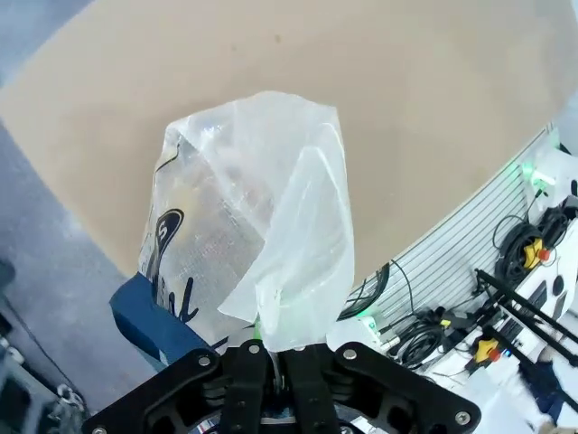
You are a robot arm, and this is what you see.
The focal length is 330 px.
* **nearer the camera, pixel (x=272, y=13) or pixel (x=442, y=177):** pixel (x=272, y=13)
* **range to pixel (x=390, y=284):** 31.2 in
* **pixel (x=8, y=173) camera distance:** 42.4 in
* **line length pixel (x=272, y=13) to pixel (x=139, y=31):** 6.8 in
